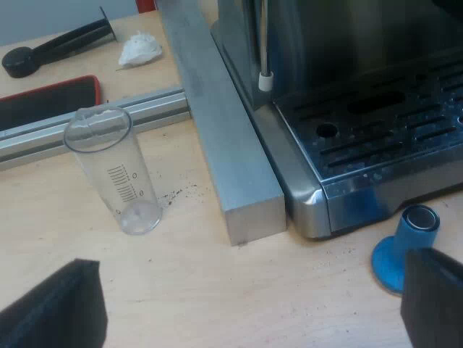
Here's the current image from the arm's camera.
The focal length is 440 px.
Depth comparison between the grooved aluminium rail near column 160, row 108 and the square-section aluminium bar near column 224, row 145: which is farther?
grooved aluminium rail

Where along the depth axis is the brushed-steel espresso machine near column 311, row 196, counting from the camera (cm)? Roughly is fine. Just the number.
35

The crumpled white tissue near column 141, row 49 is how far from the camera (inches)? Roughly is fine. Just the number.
23

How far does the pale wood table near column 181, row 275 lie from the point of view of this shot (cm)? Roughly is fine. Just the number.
38

